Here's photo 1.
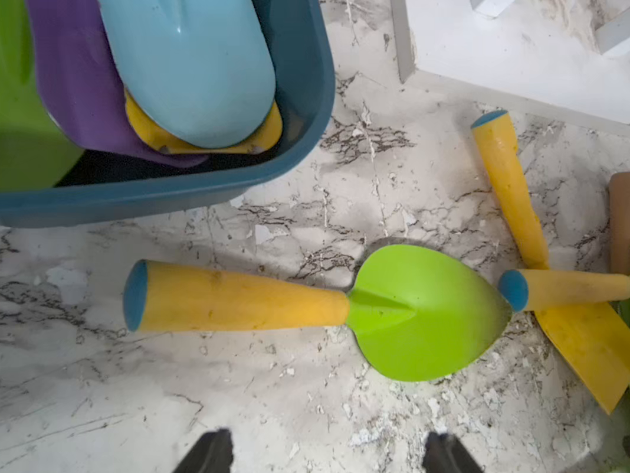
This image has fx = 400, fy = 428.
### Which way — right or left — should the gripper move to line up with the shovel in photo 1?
right

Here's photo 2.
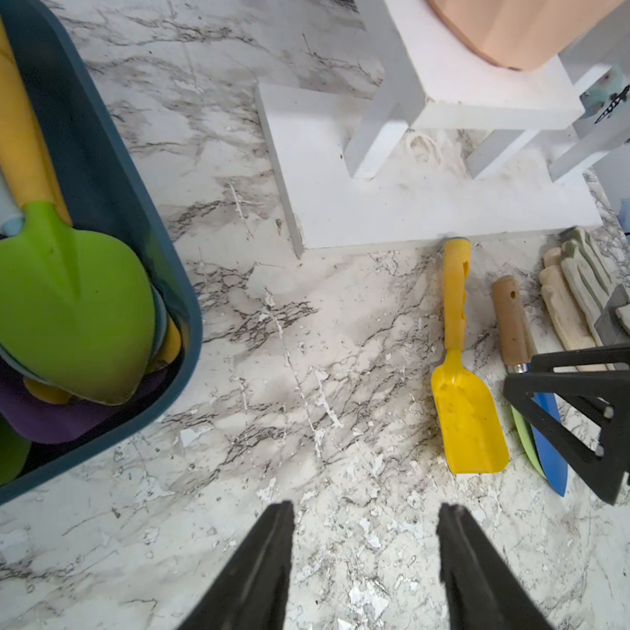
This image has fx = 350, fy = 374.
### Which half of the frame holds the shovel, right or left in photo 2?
right

